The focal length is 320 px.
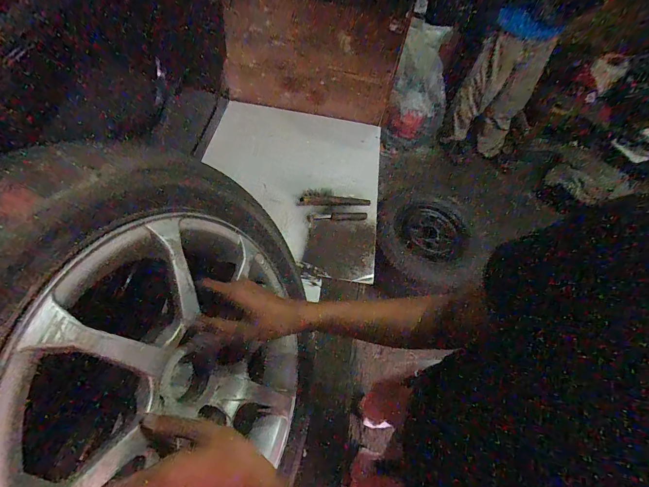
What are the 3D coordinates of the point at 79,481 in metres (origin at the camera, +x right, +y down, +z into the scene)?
(-0.198, 0.192, 0.259)

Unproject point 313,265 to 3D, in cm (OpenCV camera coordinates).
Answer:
(-2.8, 5.6, 83.7)

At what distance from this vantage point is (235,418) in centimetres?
42.5

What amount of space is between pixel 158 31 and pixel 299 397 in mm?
448

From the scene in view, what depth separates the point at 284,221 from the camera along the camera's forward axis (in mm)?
887

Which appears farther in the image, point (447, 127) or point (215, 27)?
point (447, 127)

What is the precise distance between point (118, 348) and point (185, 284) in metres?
0.10

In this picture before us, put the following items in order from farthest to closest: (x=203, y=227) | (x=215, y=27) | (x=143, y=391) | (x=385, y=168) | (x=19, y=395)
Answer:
(x=385, y=168)
(x=203, y=227)
(x=143, y=391)
(x=215, y=27)
(x=19, y=395)

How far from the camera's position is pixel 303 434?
15.89 inches

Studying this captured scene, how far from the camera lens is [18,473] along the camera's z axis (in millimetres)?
234

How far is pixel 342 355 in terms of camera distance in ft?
1.47

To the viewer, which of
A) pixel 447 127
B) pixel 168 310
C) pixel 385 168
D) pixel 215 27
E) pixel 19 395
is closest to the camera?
pixel 19 395

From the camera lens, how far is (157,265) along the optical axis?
14.11 inches

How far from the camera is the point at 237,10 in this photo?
0.28m

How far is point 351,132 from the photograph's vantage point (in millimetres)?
1067

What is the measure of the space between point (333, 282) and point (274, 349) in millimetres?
374

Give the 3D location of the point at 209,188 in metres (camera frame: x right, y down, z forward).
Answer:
(-0.157, -0.075, 0.438)

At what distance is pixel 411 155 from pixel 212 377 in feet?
1.60

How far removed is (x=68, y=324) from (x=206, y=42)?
0.28 metres

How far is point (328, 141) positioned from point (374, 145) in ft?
0.53

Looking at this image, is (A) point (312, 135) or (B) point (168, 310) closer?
(B) point (168, 310)

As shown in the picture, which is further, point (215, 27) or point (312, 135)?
point (312, 135)

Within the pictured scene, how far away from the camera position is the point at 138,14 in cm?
29.2
